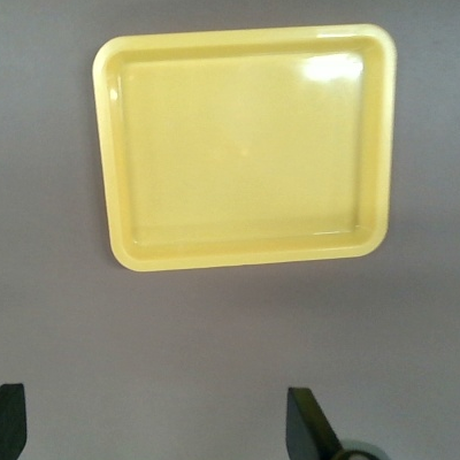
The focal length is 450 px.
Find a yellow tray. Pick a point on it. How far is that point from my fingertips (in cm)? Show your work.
Where the fingertips would meet: pixel (161, 396), depth ≈ 16.4 cm
Yellow tray: pixel (247, 139), depth ≈ 53.0 cm
Ahead = object depth - fingertip depth = 53.0 - 16.4 = 36.6 cm
Right of the fingertips ≈ 7.9 cm
Down from the fingertips ≈ -17.2 cm
Straight-line distance = sqrt(ahead^2 + right^2 + down^2) = sqrt(36.6^2 + 7.9^2 + (-17.2)^2) = 41.2 cm
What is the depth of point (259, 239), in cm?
56.1
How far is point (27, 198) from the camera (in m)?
0.535
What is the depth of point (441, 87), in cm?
52.3
